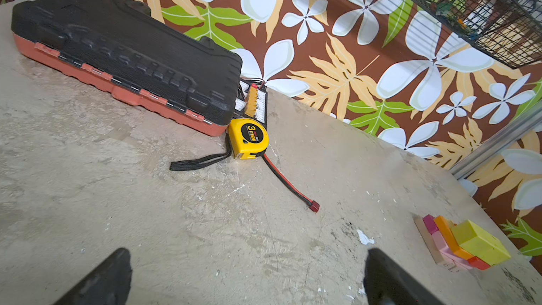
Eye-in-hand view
Q: Is the breadth of the yellow-green block at <473, 237> smaller than 0.08 m?
A: yes
Q: Which is the more distant of the yellow-green block at <473, 237> and the black case at <102, 30>?
A: yellow-green block
